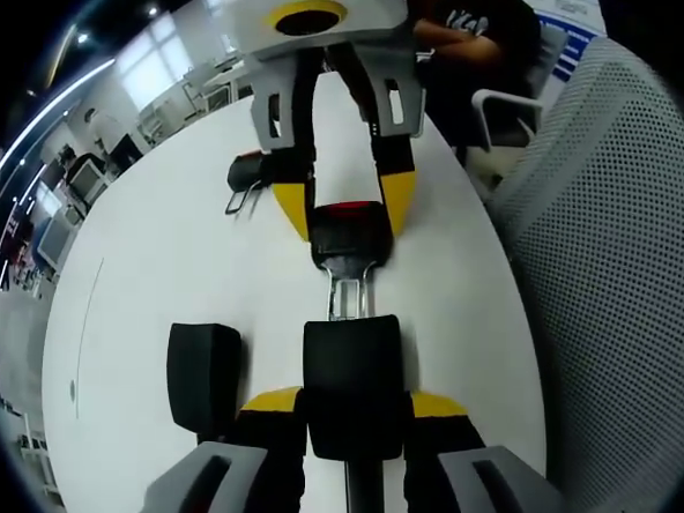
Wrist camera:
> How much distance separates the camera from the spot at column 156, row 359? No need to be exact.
Roughly 15cm.
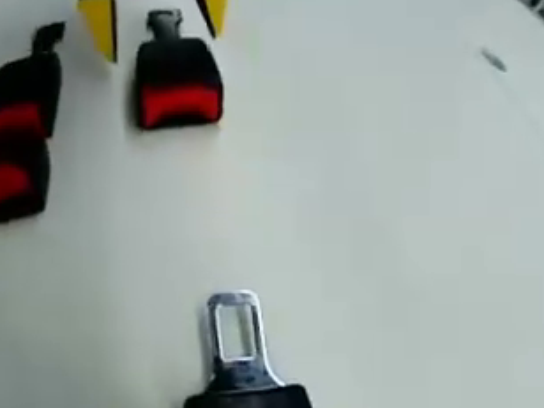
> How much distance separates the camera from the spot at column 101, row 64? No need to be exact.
Roughly 24cm.
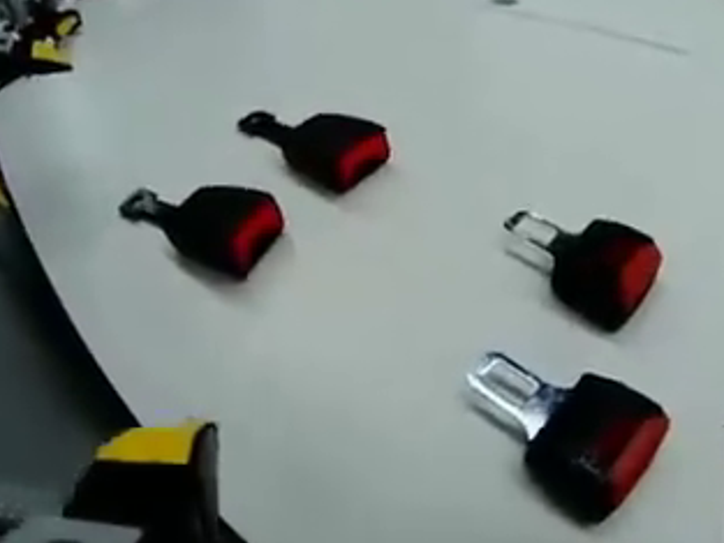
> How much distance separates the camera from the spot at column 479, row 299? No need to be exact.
Roughly 25cm.
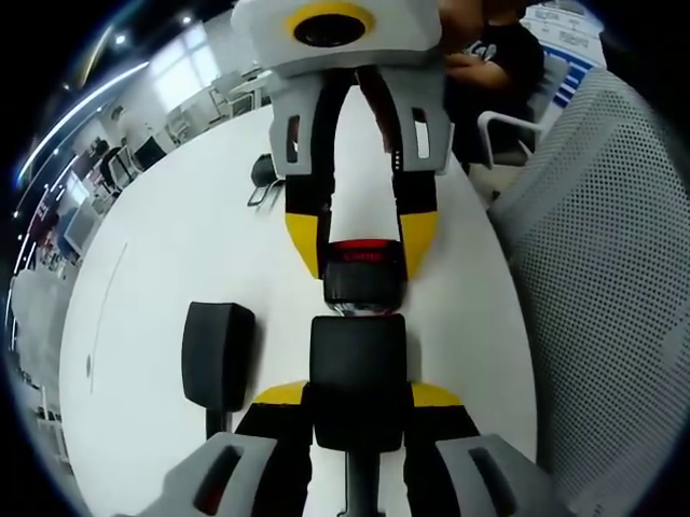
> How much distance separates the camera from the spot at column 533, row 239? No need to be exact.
Roughly 14cm.
